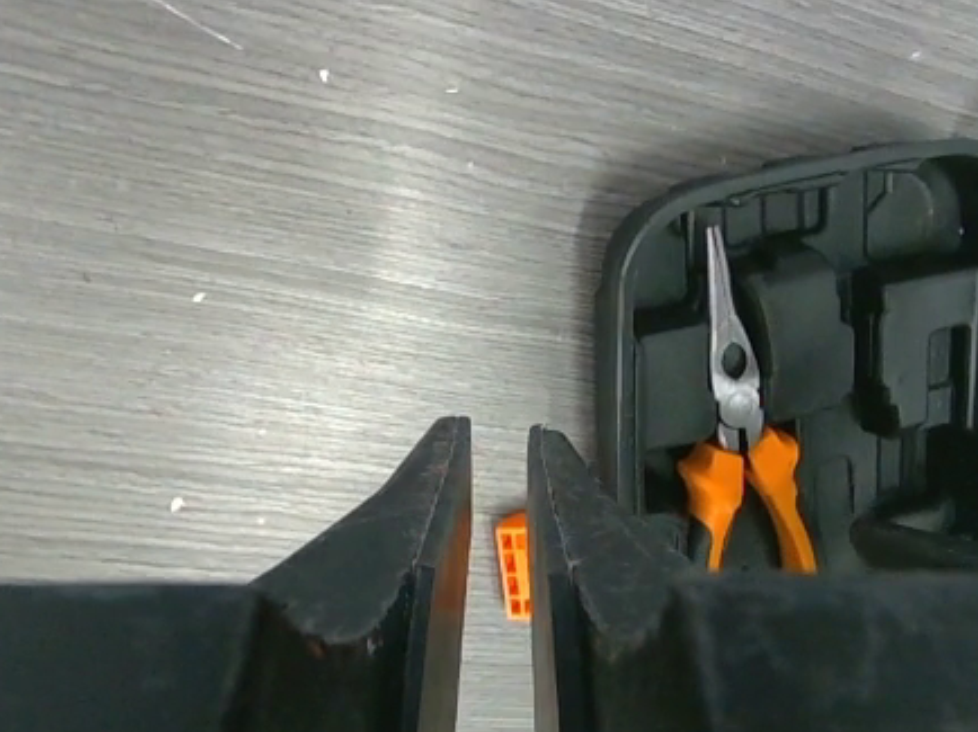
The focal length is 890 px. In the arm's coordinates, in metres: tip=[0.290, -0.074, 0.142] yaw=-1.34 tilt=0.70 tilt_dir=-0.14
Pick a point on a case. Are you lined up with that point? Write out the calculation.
Case: at (913, 311)
Going straight down, the gripper lands at: (377, 296)
Gap right in the picture: about 0.173 m
Gap up in the picture: about -0.008 m
Picture right, in the arm's axes = (cos(yaw), sin(yaw)) = (cos(-1.34), sin(-1.34)) = (0.229, -0.973)
Picture up, in the arm's axes = (-sin(yaw), cos(yaw)) = (0.973, 0.229)
Move = gap right * picture right + gap up * picture up = 0.173 * (0.229, -0.973) + (-0.008) * (0.973, 0.229) = (0.032, -0.170) m
Target = tip + move = (0.290, -0.074) + (0.032, -0.170) = (0.322, -0.244) m
Distance to move = sqrt(0.032^2 + (-0.170)^2) = 0.173 m
Lined up (within 0.02 m)? 0.173 >= 0.02, so no
